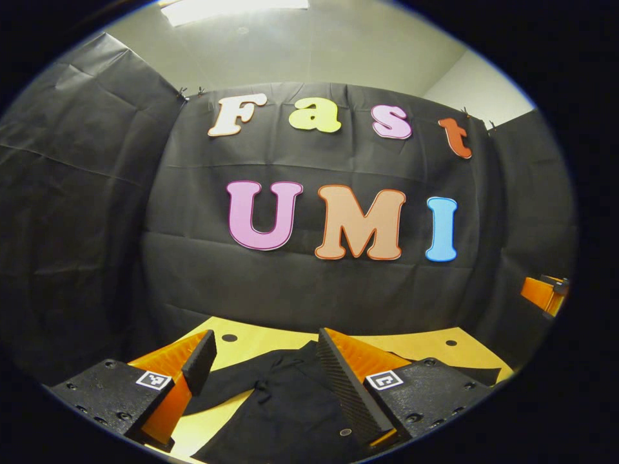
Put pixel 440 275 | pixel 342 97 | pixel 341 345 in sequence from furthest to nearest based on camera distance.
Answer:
1. pixel 342 97
2. pixel 440 275
3. pixel 341 345

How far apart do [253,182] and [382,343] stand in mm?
860

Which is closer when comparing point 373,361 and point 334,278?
point 373,361

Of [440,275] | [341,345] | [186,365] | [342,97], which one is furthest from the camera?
[342,97]

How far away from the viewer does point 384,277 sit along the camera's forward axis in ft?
2.328

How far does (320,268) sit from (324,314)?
0.682 feet

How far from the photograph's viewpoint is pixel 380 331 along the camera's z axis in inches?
27.45

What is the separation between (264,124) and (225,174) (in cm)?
33.3

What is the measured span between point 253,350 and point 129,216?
0.760 m

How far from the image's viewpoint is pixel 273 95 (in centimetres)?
82.3

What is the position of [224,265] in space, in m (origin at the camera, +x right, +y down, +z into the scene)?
(-0.325, 0.147, 0.725)

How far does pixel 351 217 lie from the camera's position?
0.723 m

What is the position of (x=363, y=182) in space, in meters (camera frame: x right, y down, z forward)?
(0.209, -0.211, 0.735)

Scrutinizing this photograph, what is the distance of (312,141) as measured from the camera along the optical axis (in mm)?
774

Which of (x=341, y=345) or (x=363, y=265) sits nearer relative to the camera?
(x=341, y=345)

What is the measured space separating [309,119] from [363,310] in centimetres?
92.6

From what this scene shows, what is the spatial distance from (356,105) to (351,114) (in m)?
0.087

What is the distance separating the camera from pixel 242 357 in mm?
448

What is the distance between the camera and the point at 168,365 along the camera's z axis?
0.064 meters

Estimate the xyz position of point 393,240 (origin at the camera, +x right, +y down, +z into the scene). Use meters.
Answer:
(0.313, 0.035, 0.716)

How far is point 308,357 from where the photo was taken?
0.483 metres

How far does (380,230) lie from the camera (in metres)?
0.718
